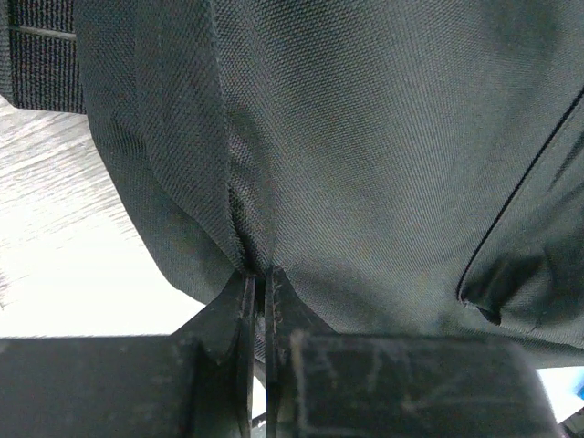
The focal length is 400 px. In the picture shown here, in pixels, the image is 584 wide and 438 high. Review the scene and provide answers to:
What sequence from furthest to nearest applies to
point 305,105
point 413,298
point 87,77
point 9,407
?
1. point 413,298
2. point 305,105
3. point 87,77
4. point 9,407

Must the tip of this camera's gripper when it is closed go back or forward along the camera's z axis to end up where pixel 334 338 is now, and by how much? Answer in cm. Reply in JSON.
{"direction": "back", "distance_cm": 11.4}

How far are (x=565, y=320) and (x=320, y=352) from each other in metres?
0.245

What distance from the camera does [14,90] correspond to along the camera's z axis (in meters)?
0.131

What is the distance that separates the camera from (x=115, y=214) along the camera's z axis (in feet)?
0.586

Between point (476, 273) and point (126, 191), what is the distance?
0.698 ft

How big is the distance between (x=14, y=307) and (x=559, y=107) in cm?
28.9

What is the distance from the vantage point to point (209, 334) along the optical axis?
3.06 inches

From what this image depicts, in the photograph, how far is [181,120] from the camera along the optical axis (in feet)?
0.384

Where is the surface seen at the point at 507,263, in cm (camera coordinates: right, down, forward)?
(13.2, 2.7, 25.0)

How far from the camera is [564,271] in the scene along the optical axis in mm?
235

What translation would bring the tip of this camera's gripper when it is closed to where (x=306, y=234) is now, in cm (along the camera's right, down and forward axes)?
(2.0, -1.2, 3.4)

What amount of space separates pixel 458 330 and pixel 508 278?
53 millimetres

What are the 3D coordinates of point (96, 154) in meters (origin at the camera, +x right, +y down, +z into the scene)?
(-0.083, -0.027, 0.161)

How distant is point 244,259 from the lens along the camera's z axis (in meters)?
0.136

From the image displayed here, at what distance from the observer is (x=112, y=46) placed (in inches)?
4.97

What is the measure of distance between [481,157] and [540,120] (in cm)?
3.7

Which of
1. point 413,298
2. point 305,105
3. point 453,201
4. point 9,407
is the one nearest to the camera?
point 9,407

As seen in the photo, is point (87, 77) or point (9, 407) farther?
point (87, 77)

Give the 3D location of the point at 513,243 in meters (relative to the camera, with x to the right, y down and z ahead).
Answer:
(0.134, 0.015, 0.248)

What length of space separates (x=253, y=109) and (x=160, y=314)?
0.443ft

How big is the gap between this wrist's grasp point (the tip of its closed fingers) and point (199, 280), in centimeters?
2.7

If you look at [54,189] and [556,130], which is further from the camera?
[556,130]

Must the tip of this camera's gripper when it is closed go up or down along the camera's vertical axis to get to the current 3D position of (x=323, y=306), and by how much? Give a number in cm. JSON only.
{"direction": "down", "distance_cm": 2.7}

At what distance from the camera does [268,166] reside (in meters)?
0.160

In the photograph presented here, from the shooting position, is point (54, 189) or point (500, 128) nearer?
point (54, 189)

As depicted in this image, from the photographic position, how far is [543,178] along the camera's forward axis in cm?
22.9
